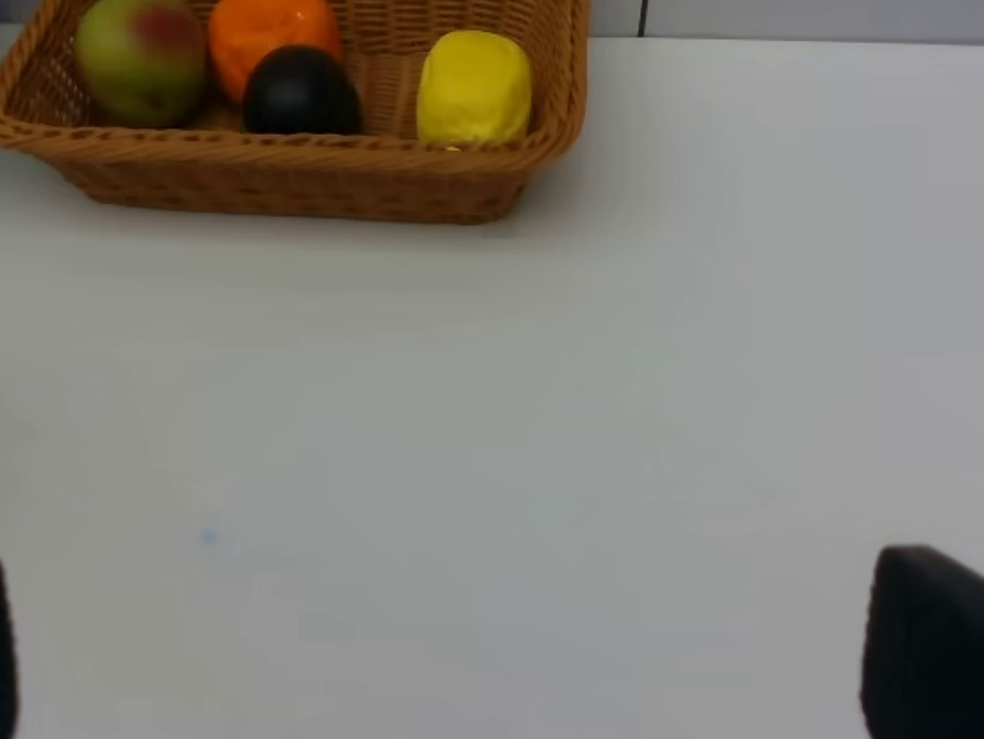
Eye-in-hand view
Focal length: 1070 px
### Lateral offset, tool tip to the orange-tan basket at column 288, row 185, in cm?
From here, 6.2 centimeters left.

### The orange-tan basket — depth, in cm?
The depth is 52.4 centimeters.

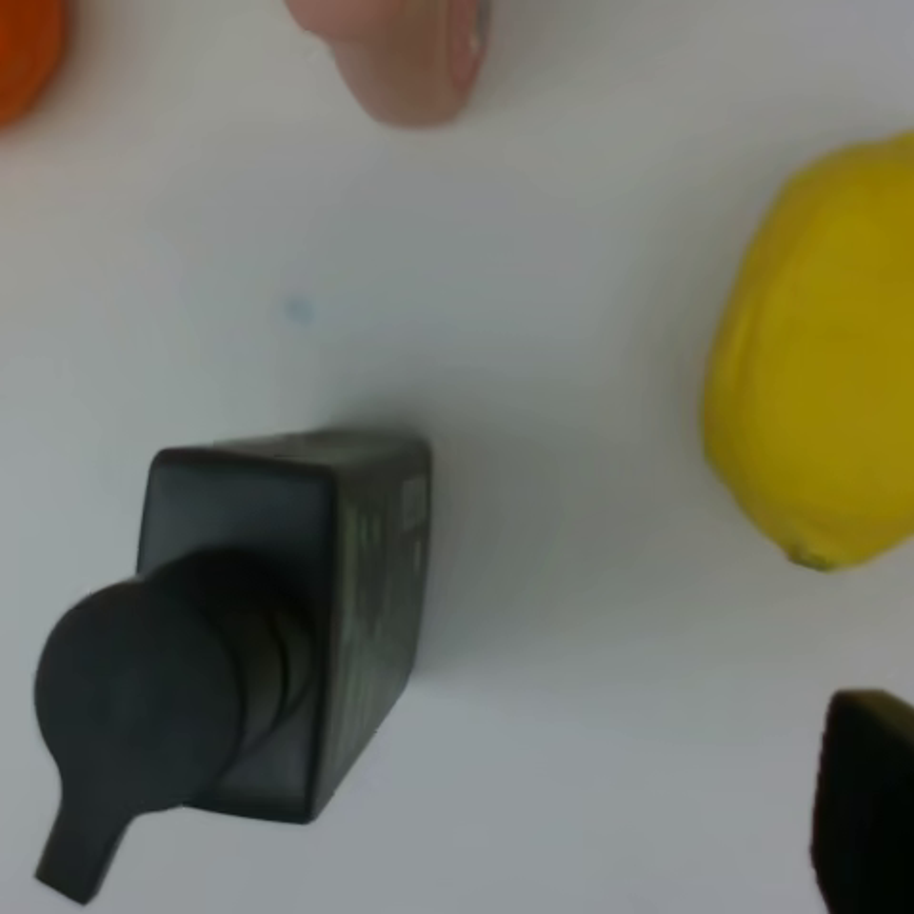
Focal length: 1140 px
### Lateral offset, tool tip to the lemon at column 838, row 372, in cm?
From here, 9.3 centimeters right.

### The lemon at column 838, row 372 — depth, in cm?
The depth is 22.3 centimeters.

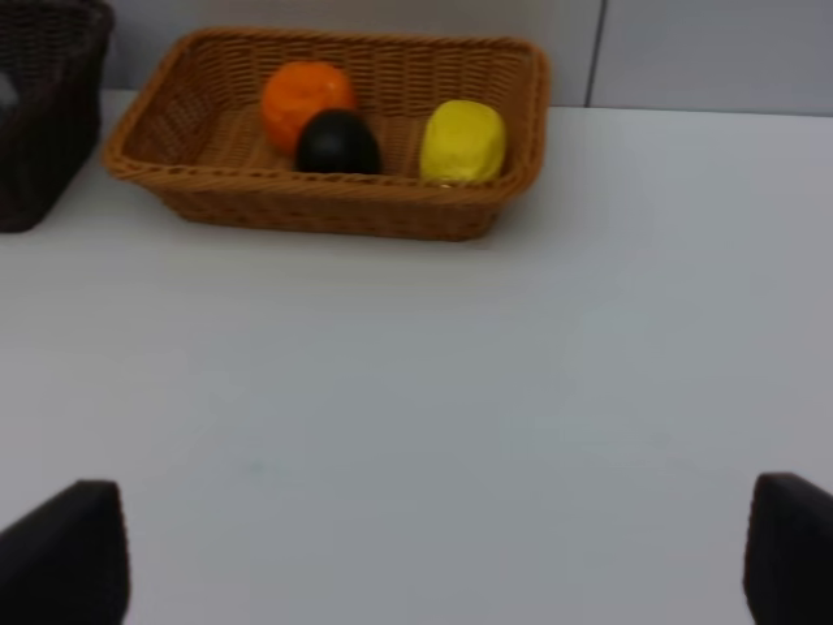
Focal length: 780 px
### Lateral offset, tool tip to the yellow lemon, in cm?
From here, 2.8 centimeters right.

### The yellow lemon — depth, in cm?
The depth is 51.2 centimeters.

